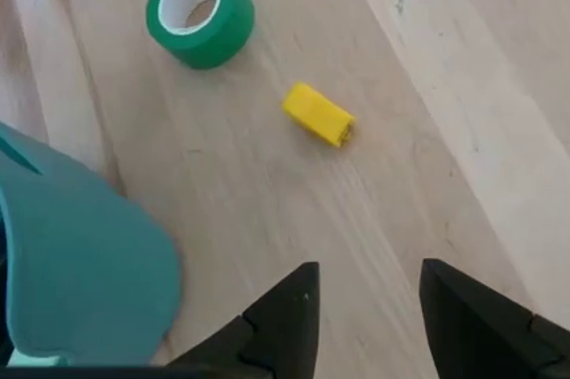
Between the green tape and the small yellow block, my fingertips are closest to the small yellow block.
